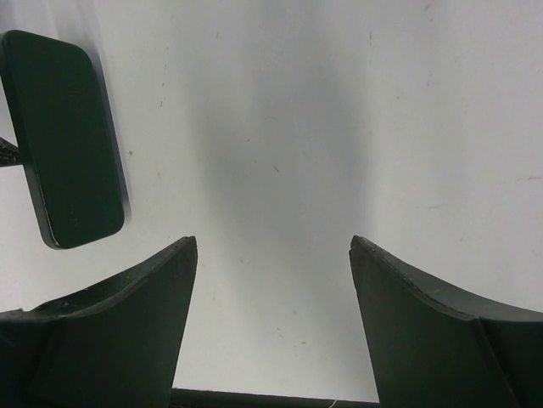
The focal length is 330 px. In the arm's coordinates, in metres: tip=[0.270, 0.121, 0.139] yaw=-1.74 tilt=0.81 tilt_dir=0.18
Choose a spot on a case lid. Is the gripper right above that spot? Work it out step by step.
Case lid: pixel (69, 137)
Where the gripper would land: (326, 207)
Gap right in the picture ≈ -0.196 m
Gap up in the picture ≈ 0.057 m
Picture right, in the arm's axes = (cos(yaw), sin(yaw)) = (cos(-1.74), sin(-1.74)) = (-0.168, -0.986)
Picture up, in the arm's axes = (-sin(yaw), cos(yaw)) = (0.986, -0.168)
Move = gap right × picture right + gap up × picture up = -0.196 × (-0.168, -0.986) + 0.057 × (0.986, -0.168) = (0.089, 0.184) m
Target = tip + move = (0.270, 0.121) + (0.089, 0.184) = (0.359, 0.305) m
Distance to move = √(0.089² + 0.184²) = 0.204 m
Lined up (within 0.02 m)? 0.204 ≥ 0.02, so no
